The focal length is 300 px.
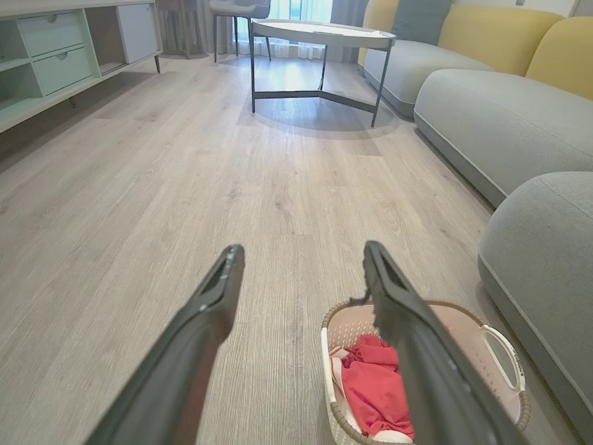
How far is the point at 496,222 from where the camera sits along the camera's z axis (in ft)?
2.170

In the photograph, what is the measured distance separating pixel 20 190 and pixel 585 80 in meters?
2.411

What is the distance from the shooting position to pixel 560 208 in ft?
1.710

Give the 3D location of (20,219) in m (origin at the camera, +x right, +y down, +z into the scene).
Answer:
(-0.855, -0.009, 0.942)

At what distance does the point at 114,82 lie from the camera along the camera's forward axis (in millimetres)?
2207

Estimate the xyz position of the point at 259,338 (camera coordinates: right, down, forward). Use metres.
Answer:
(-0.079, 0.247, 0.654)

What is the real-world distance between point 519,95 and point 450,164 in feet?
1.275

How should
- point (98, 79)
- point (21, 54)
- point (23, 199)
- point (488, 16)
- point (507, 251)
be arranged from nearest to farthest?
point (507, 251)
point (23, 199)
point (21, 54)
point (98, 79)
point (488, 16)

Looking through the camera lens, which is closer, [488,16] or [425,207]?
[425,207]

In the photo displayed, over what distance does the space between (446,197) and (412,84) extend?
3.255ft

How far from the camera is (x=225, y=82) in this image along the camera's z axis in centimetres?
237.6

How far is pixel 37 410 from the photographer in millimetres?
530

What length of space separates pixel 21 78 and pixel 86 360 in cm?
126.0

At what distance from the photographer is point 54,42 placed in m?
1.264

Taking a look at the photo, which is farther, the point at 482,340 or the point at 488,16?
the point at 488,16

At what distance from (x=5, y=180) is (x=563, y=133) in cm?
187.4

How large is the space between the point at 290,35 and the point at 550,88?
49.02 inches

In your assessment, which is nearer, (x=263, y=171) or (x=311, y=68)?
(x=263, y=171)

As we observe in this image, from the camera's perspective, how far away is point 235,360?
2.013 ft

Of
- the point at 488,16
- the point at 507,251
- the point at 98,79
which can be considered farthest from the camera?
the point at 488,16

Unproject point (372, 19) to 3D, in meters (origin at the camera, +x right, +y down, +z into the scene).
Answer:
(0.716, -1.936, 2.729)

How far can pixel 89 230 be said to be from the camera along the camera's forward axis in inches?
35.88

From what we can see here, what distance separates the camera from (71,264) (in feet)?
2.640
